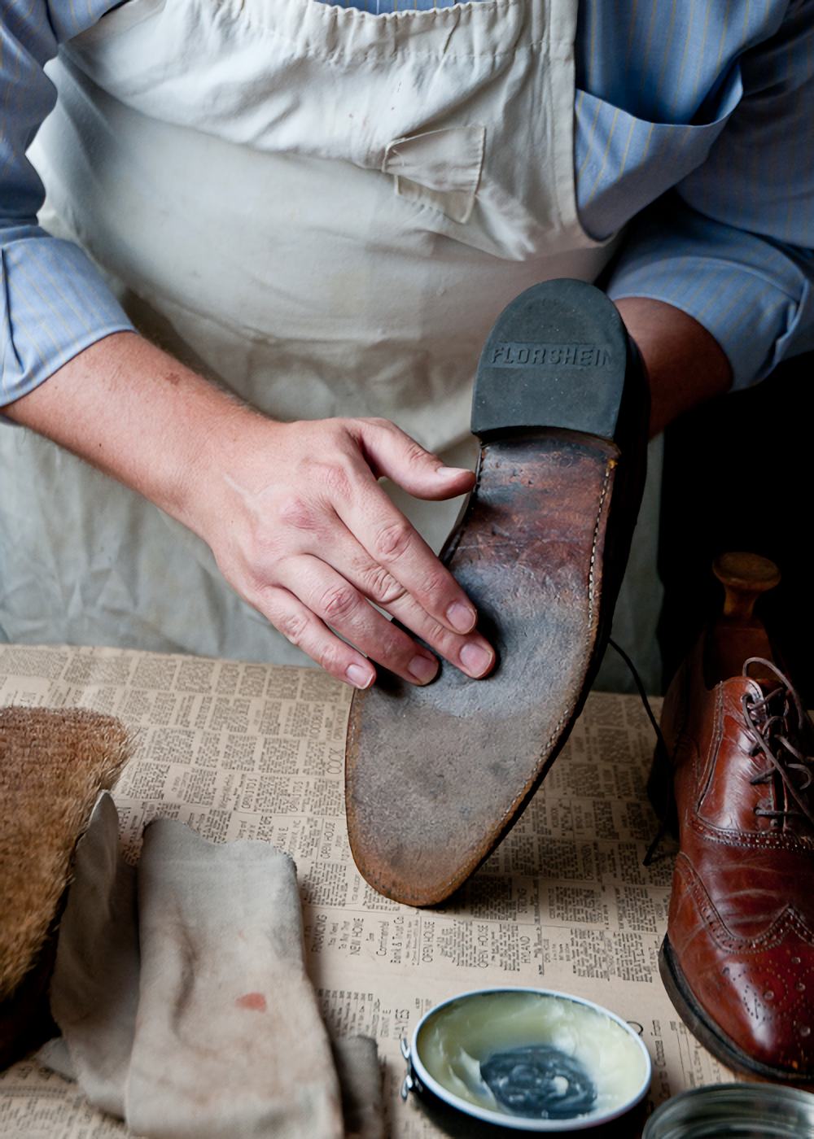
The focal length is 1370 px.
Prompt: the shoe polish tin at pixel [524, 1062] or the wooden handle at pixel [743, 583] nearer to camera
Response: shoe polish tin

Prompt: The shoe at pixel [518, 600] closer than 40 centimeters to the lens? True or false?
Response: false

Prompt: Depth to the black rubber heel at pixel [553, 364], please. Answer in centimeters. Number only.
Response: 61.2

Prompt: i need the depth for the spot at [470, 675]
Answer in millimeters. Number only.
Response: 600

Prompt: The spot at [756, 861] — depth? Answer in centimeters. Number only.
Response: 57.4

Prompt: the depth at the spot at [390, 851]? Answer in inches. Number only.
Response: 23.5

